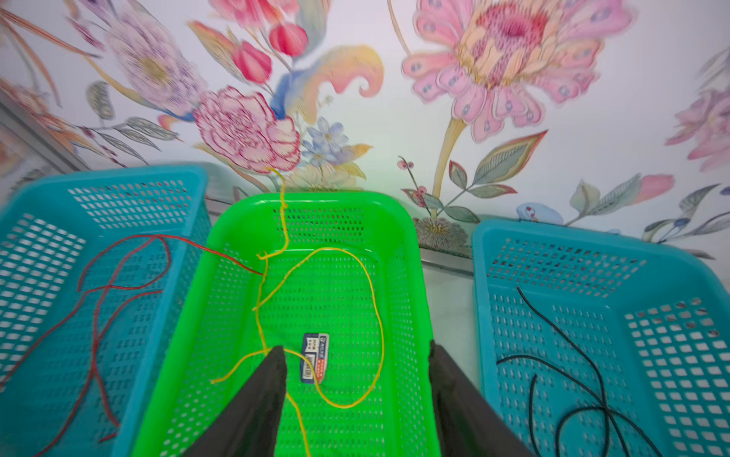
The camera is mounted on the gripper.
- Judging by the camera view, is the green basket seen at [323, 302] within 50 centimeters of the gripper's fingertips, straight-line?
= yes
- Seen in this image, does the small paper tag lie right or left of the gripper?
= left
